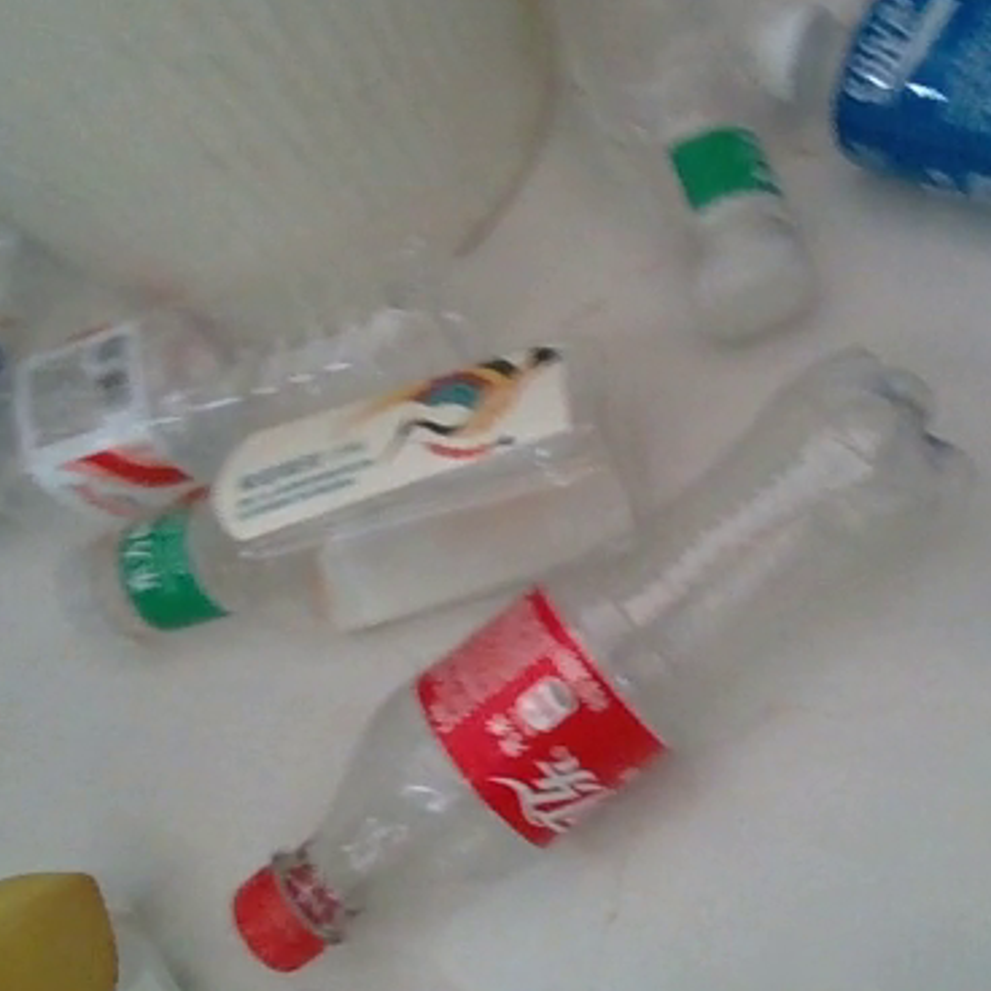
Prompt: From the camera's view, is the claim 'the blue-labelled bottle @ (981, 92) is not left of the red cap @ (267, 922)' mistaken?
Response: no

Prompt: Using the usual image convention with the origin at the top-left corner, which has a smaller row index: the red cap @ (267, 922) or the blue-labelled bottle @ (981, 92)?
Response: the blue-labelled bottle

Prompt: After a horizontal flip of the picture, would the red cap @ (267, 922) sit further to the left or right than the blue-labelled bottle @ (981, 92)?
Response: right

